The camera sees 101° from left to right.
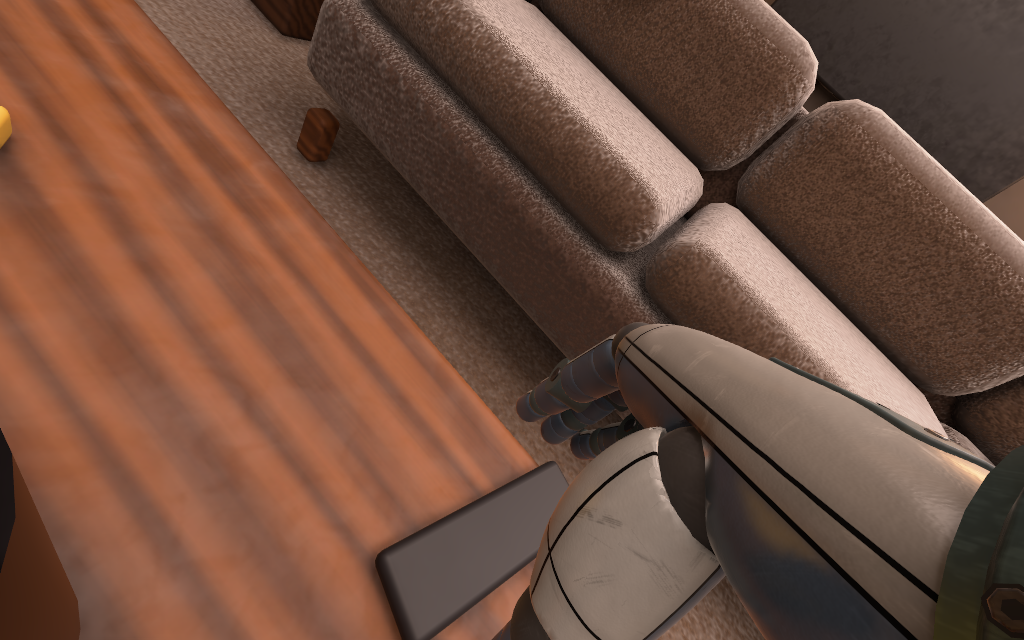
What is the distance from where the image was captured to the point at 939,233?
1176mm

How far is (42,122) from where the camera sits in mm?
382

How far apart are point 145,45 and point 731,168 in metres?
1.58

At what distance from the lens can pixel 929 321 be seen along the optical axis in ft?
4.09

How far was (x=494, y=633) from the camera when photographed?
34.5 cm

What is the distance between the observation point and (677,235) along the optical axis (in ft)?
3.33

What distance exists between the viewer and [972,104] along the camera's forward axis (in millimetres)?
2132

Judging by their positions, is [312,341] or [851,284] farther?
[851,284]

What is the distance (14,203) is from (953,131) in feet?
11.04

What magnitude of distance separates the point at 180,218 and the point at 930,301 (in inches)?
68.22

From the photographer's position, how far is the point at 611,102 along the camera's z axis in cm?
125.3

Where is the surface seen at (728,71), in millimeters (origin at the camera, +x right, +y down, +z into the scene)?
(650, -746, 1280)

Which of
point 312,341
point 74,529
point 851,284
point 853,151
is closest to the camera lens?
point 74,529

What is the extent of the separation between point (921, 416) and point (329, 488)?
145.6 centimetres

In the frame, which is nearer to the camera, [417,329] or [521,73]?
[417,329]

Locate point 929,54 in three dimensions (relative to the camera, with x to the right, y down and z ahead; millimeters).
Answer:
(2100, -1335, 2146)

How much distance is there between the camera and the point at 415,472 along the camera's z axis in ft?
1.27

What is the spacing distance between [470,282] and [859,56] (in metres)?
2.49

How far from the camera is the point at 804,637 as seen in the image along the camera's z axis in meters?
0.05

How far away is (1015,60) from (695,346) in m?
3.27

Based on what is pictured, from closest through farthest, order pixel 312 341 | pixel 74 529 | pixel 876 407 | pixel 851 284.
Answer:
pixel 876 407, pixel 74 529, pixel 312 341, pixel 851 284

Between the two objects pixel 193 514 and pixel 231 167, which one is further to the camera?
pixel 231 167

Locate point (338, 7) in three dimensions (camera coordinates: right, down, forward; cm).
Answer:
(-43.0, -77.4, 105.7)
